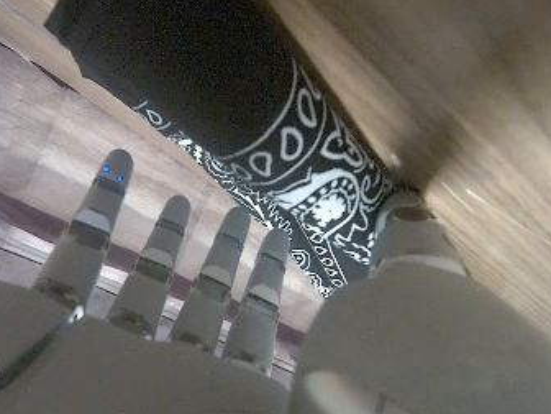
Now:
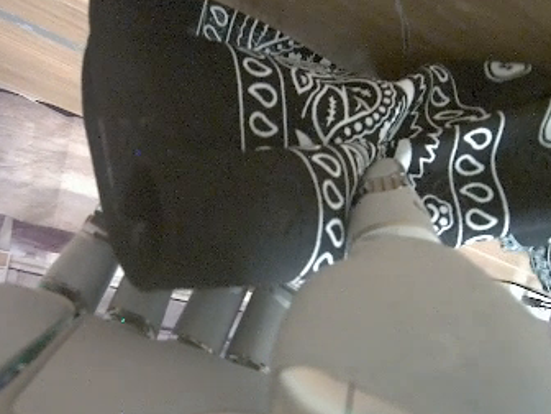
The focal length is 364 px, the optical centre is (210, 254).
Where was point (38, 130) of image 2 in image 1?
[26, 94]
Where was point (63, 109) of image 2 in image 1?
[57, 77]
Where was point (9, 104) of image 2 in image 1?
out of view
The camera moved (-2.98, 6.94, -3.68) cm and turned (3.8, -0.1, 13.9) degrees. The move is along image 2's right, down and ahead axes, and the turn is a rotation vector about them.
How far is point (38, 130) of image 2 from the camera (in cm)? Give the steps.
In image 1: (26, 94)
Lens distortion: small, but non-square pixels can throw off triangulation
Estimated depth: about 55.2 cm
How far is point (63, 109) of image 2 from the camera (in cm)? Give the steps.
In image 1: (57, 77)
Lens distortion: small, but non-square pixels can throw off triangulation
Estimated depth: about 55.5 cm
